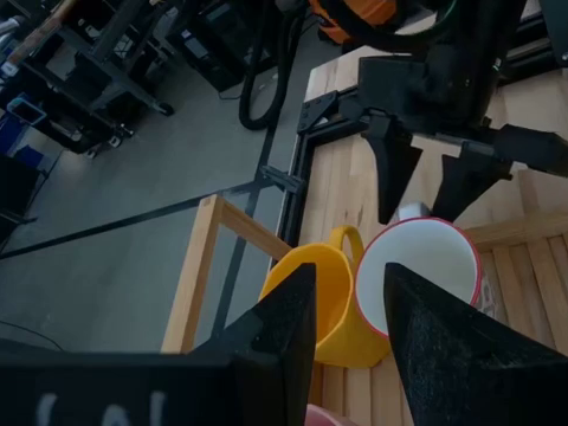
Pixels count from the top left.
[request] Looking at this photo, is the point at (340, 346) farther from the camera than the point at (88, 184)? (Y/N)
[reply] N
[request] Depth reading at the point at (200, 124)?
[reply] Looks like 311 centimetres.
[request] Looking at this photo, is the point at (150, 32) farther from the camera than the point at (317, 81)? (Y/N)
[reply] Y
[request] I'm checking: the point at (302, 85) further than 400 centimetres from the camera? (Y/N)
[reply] N
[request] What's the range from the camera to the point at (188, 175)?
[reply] About 279 centimetres from the camera.
